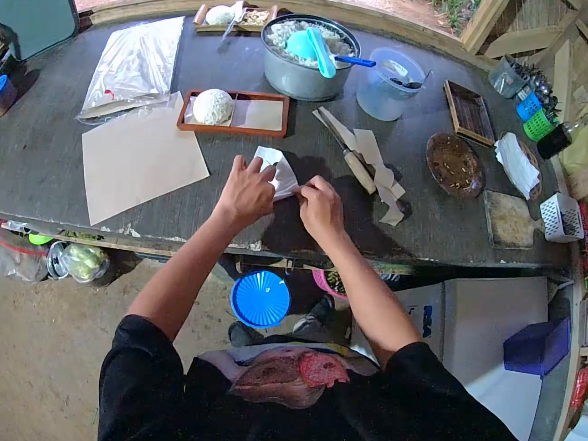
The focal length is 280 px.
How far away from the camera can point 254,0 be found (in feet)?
2.486

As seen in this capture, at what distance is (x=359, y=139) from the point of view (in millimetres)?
625

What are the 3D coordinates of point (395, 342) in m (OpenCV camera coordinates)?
(0.155, 0.184, 0.376)

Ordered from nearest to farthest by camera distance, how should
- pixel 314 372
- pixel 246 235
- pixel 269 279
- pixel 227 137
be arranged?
pixel 314 372 < pixel 246 235 < pixel 227 137 < pixel 269 279

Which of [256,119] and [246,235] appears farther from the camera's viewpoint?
[256,119]

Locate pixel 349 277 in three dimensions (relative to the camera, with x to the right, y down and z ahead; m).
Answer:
(0.093, 0.095, 0.454)

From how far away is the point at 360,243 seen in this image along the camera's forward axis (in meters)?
0.556

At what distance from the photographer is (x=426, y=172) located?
63.6cm

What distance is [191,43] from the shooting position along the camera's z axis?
68.3cm

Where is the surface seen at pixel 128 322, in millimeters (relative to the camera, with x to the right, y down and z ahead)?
(-207, 130, 291)

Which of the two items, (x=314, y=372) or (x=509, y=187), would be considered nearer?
(x=314, y=372)

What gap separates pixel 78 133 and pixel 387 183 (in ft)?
2.575

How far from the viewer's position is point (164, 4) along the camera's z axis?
70.2 centimetres

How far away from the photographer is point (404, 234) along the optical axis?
57.9cm

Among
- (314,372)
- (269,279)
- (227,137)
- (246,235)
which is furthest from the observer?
(269,279)

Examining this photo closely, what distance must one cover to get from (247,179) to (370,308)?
289mm

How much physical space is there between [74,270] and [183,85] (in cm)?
109.7

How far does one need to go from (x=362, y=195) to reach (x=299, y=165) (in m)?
0.148

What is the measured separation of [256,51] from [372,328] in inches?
29.76

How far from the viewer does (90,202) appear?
505 millimetres

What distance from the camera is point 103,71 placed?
59.8cm

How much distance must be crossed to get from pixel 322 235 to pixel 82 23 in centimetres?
120.8
